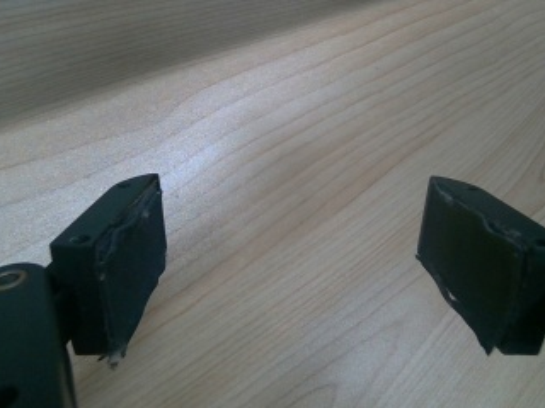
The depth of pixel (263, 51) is 6.9 inches.
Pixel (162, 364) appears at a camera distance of 4.7 inches.
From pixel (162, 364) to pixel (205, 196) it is 2.4 inches.
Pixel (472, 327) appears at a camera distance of 3.4 inches.
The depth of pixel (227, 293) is 5.3 inches.
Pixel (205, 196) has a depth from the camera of 5.6 inches.
